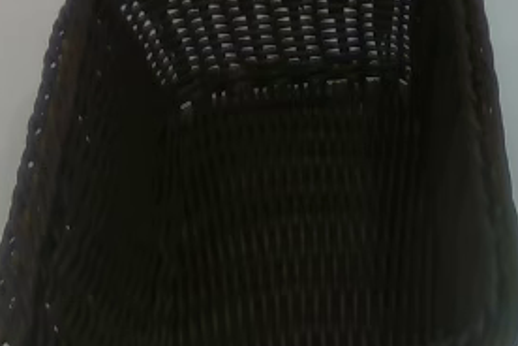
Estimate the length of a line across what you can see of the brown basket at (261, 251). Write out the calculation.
Real size ~ 19.7 cm
Opposite edges: (12, 207), (506, 180)
Size in the image = sqrt((506 - 12)**2 + (207 - 180)**2) = 495 px
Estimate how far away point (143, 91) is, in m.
0.593
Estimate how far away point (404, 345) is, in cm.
50.6
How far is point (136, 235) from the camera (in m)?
0.534
